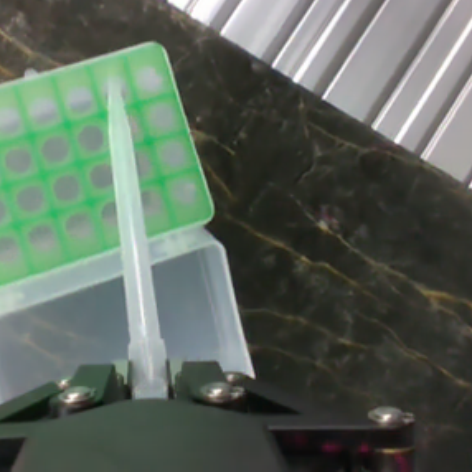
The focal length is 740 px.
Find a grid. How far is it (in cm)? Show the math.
Location: (4, 144)
Edges: (26, 80), (83, 258)
Apparent size = sqrt((83 - 26)^2 + (258 - 80)^2) = 187 px
Physical size: about 8.1 cm
Distance from the camera = focal length * physical size / apparent size = 740 * 8.1 / 187 = 32.1 cm
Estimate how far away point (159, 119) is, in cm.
31.8
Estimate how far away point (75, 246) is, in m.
0.33
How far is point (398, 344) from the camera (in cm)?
48.8
